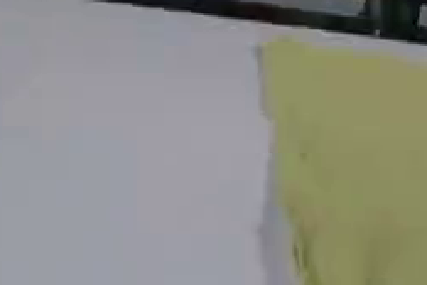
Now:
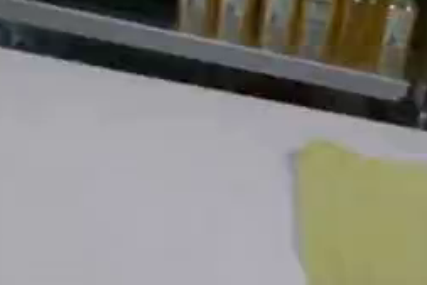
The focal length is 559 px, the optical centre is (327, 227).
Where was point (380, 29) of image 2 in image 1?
out of view
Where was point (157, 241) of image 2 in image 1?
[134, 133]
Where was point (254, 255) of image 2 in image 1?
[212, 140]
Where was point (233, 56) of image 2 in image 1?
out of view
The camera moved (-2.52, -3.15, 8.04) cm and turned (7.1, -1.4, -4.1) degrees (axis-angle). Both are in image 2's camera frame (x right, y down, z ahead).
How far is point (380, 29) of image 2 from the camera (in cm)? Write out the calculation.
In image 1: out of view, so can't triangulate
Depth ≈ 101.0 cm
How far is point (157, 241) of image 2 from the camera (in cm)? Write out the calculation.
In image 1: (134, 133)
Lens distortion: small
With the camera's turn undone = (134, 133) rotated by (-7.1, 1.4, 4.1) degrees = (156, 191)
Parallax in y = 191 - 241 = -50 px
Pixels from centre = 191 - 227 = -36 px
Depth = (focal length · move down - pixels from centre · move ahead) / parallax = (559 · (-3.15) - (-36) · 8.04) / (-50) = (-1760.85 - (-289.44)) / (-50) = -1471.41 / (-50) = 29.4 cm
